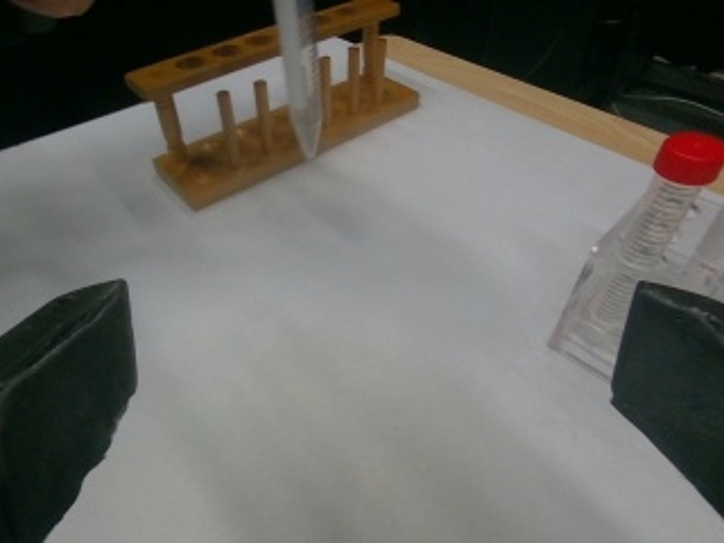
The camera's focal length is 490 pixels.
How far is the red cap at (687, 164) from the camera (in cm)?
19.1
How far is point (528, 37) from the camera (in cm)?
137.8
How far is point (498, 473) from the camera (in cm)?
22.3
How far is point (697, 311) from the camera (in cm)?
7.2
